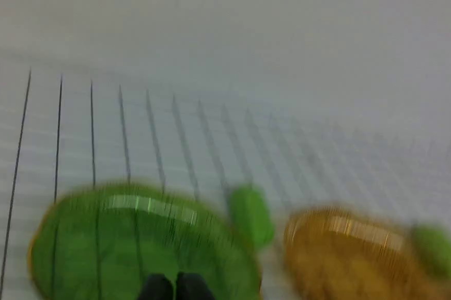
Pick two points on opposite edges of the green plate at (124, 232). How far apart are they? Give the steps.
Physical size: about 24.5 cm
Edges: (30, 271), (254, 252)
Size in pixels = sqrt((254 - 30)^2 + (271 - 252)^2) = 225 px
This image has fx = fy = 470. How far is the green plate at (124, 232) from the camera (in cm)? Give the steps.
Distance = focal length * physical size / size in pixels = 470 * 24.5 / 225 = 51.2 cm
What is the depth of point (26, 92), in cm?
67.5
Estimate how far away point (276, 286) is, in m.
0.558
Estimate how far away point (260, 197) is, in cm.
62.0
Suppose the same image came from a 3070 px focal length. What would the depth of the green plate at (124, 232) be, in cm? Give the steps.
Distance = focal length * physical size / size in pixels = 3070 * 24.5 / 225 = 334.3 cm
